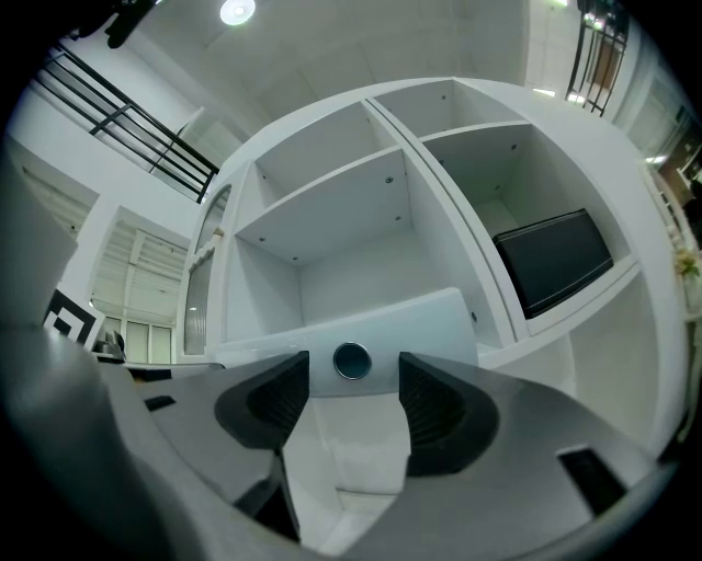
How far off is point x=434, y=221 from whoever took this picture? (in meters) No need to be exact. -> Point x=434, y=221 sits about 0.23 m away.
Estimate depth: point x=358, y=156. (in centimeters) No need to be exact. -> It's roughly 50 cm from the lens.
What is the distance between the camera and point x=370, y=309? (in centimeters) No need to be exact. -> Close to 41 cm.
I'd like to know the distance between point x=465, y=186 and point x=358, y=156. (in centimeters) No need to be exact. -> Best guess: 37 cm.
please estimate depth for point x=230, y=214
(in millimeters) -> The depth is 343 mm.
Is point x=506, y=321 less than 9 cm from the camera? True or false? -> False.
